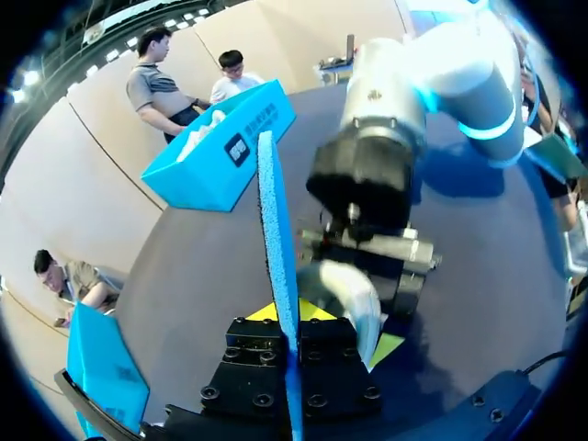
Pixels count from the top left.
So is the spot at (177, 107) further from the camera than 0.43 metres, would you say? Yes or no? Yes
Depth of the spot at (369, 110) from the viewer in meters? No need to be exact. 0.14 metres
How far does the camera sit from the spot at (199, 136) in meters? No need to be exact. 0.45 metres
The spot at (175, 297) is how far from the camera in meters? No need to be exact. 0.29 metres
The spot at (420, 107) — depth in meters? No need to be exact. 0.14 metres
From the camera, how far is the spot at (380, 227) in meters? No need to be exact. 0.14 metres
